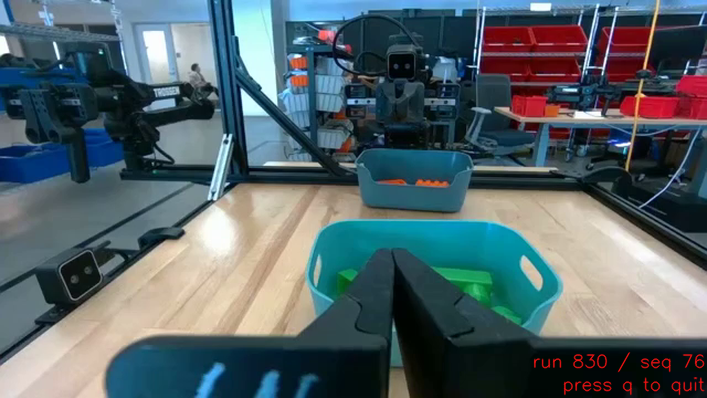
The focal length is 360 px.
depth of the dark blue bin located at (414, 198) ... 23.3 inches
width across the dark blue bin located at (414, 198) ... 7.2 inches
